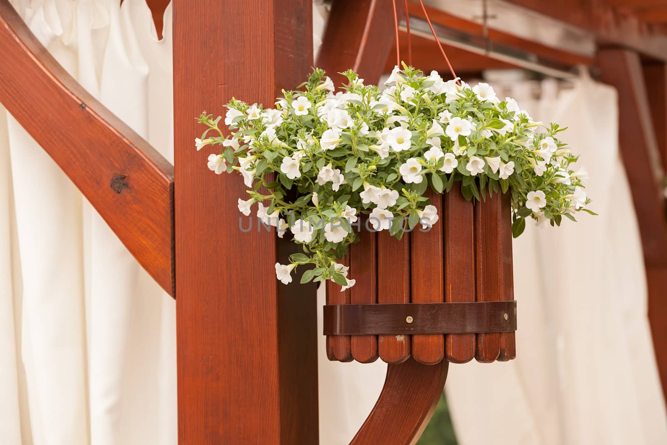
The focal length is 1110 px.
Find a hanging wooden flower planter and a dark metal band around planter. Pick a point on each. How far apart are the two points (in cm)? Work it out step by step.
Hanging wooden flower planter: at (430, 290), depth ≈ 138.3 cm
Dark metal band around planter: at (420, 318), depth ≈ 137.7 cm
Offset in the image plane ≈ 3.7 cm
Depth offset = 138.3 - 137.7 = 0.6 cm
Distance = sqrt(offset in the image plane^2 + depth offset^2) = sqrt(3.7^2 + 0.6^2) = 3.7 cm
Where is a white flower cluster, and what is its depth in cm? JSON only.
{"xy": [387, 161], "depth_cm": 133.3}
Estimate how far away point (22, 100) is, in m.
1.62
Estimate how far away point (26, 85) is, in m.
1.61
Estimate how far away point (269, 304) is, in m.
1.48
